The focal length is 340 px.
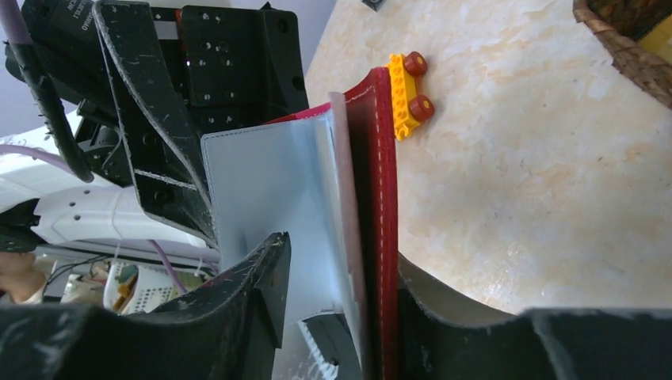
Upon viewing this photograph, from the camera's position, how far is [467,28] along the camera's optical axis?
0.365 m

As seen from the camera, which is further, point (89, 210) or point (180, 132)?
point (89, 210)

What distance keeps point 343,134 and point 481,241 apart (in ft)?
0.766

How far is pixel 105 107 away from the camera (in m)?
0.230

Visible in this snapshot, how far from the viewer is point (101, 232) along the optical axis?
1.360 ft

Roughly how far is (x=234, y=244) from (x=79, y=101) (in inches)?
6.88

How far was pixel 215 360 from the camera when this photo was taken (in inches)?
2.10

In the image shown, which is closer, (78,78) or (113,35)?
(113,35)

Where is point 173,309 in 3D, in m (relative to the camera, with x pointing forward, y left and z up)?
(0.070, 0.034, -0.024)

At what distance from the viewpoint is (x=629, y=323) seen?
0.108 ft

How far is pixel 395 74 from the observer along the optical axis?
398mm

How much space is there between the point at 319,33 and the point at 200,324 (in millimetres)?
751

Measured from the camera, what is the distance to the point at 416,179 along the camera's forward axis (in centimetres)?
37.1

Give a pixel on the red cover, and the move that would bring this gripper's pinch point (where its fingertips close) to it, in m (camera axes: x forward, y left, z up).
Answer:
(382, 158), offset (-0.061, -0.016, 0.029)

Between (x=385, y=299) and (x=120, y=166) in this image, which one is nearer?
(x=385, y=299)

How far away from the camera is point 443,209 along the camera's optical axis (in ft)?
1.087

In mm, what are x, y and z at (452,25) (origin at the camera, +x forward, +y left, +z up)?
(384, -131, 189)
